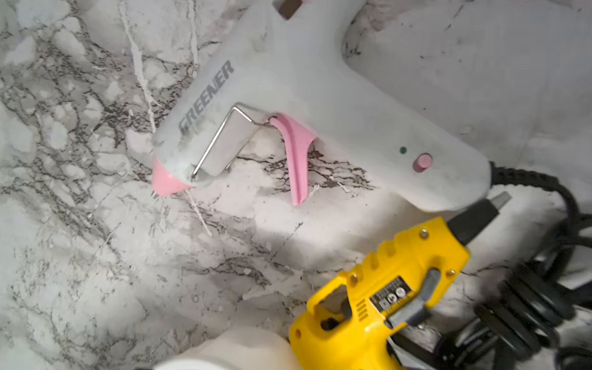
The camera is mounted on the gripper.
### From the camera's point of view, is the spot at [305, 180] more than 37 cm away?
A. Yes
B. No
B

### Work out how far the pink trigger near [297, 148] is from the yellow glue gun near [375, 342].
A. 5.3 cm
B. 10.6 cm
B

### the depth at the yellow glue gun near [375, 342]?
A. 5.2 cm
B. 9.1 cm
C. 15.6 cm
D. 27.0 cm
C

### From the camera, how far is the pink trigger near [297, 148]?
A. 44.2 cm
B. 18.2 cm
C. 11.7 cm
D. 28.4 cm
B

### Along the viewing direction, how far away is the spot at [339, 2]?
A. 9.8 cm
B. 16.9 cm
B

